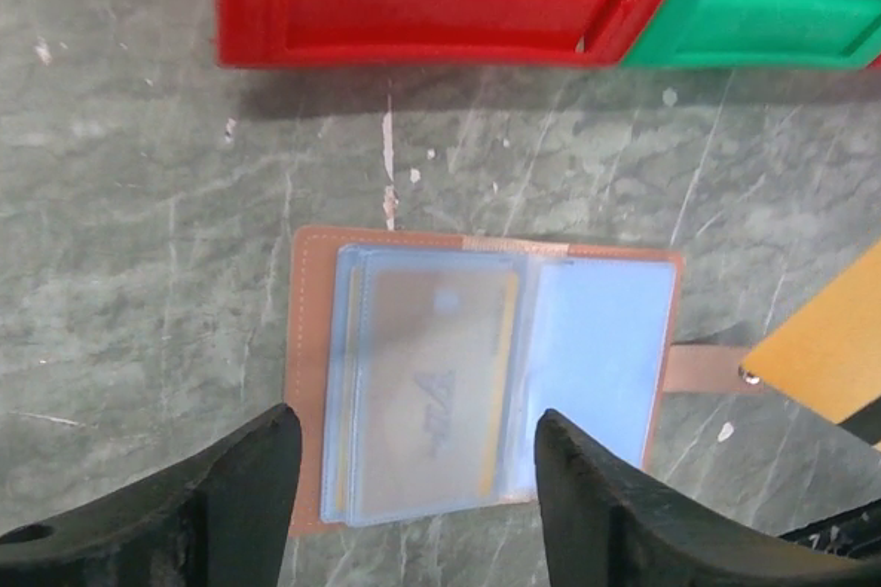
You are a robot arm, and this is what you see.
Which direction and how far sideways to align the fingertips with the red bin at pixel <287, 24>? Report lengths in cm. -> 3.0 to the left
How far forward along the gripper's axis does the red bin at pixel <287, 24> sit relative to the gripper's fingertips? Report lengths in cm. -> 7.0
